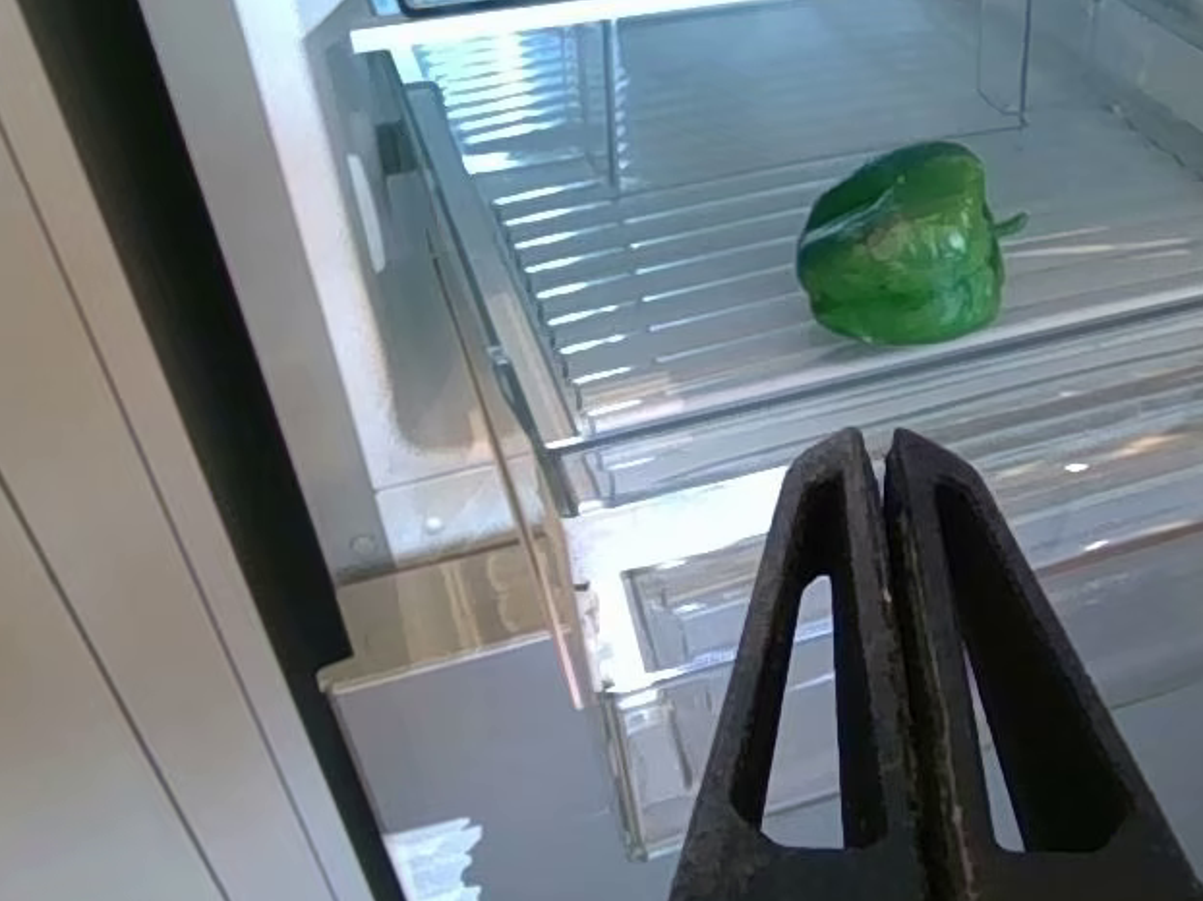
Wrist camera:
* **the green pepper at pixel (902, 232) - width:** 0.084 meters
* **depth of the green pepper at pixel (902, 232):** 0.500 meters
